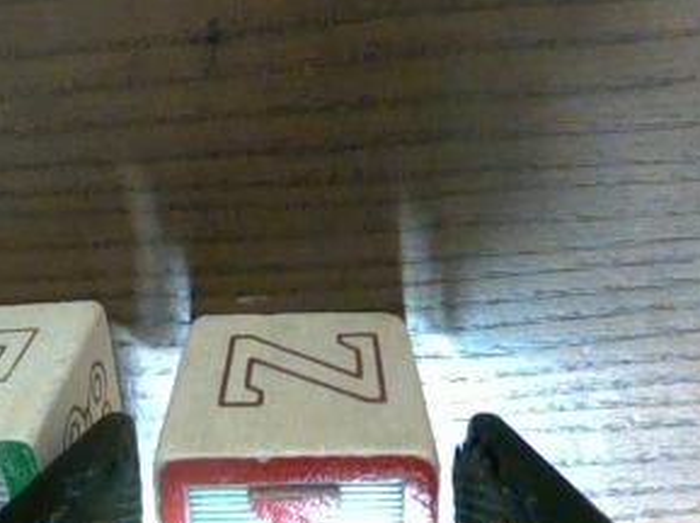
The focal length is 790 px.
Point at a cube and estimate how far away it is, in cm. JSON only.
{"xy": [299, 446], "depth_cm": 8.0}
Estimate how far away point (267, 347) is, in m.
0.099
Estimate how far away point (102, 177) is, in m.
0.102
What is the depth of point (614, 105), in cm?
9.8
